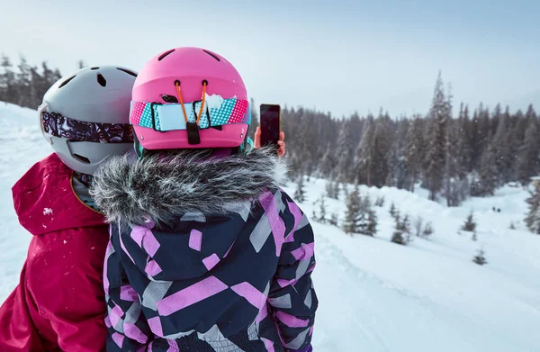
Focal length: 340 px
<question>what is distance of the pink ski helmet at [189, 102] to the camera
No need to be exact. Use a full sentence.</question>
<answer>Measured from the camera, the pink ski helmet at [189, 102] is 58 cm away.</answer>
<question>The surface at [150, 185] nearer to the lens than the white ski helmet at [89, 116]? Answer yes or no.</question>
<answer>yes</answer>
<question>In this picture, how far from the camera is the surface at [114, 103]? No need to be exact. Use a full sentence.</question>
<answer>From where the picture was taken, the surface at [114, 103] is about 71 cm away.</answer>
